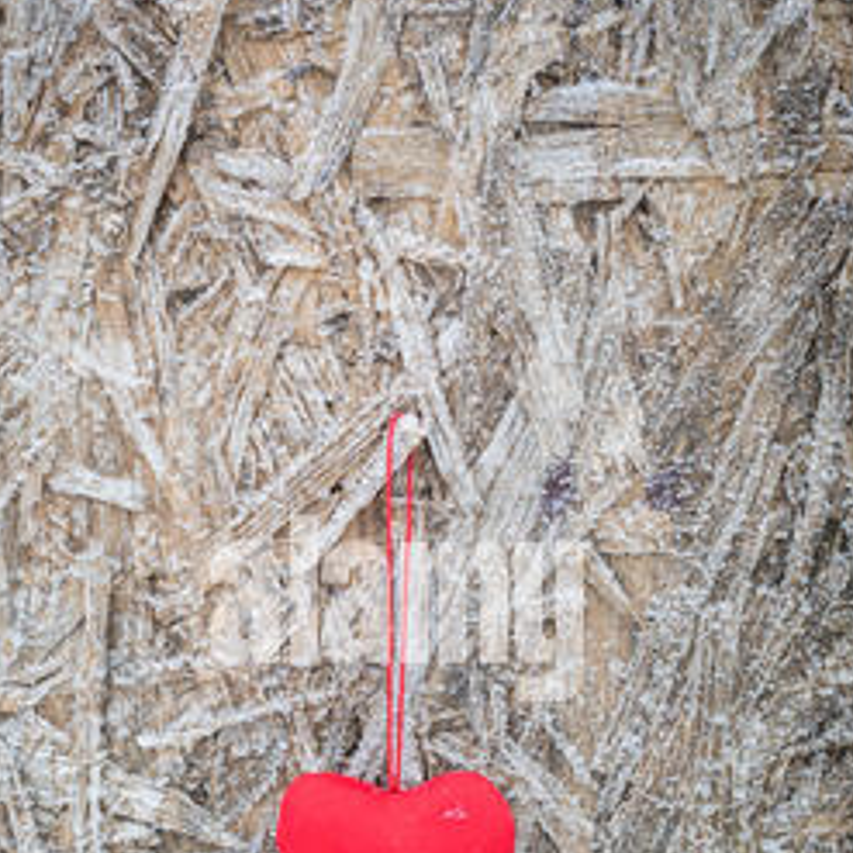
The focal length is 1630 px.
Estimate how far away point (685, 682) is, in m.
0.434
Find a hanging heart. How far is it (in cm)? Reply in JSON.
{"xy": [395, 830], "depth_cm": 40.3}
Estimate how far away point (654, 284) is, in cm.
42.7
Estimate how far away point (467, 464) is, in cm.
43.0
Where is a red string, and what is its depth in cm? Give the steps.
Location: (391, 647)
Opposite edges: (395, 789), (398, 412)
Size in the image = √((398 − 395)² + (789 − 412)²) = 377 px
Actual size ≈ 10.0 cm
Distance = focal length × actual size ÷ size in the image = 1630 × 10.0 ÷ 377 = 43.2 cm
